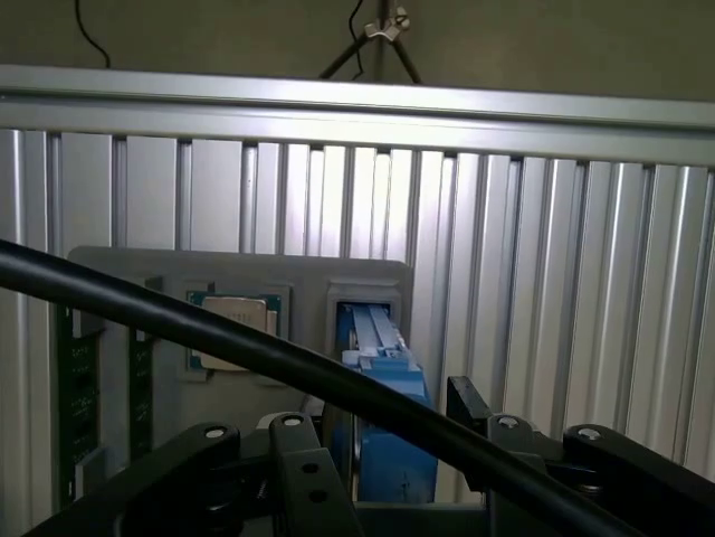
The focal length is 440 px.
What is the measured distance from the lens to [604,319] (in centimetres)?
27.3

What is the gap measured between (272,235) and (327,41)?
961mm

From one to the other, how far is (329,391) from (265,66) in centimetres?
114.0

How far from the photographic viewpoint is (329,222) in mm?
266

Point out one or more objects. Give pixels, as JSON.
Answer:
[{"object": "black cable", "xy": [169, 312]}, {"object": "disk", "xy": [387, 369]}]

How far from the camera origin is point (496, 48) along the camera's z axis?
1.096 m

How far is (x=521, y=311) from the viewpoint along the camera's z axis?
272mm

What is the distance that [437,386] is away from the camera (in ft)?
0.900

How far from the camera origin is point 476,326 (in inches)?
10.70

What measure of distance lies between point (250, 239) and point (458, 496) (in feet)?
0.673

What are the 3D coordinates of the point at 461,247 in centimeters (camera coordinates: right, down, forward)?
(6.4, -1.6, 26.9)

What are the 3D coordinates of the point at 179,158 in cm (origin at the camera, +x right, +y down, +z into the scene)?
(-10.8, -7.0, 26.5)

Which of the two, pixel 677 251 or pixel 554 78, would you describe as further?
pixel 554 78

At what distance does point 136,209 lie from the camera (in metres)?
0.265

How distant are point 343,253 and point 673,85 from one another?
125.1cm

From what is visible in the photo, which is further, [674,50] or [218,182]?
[674,50]

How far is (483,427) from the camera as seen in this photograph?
115 mm
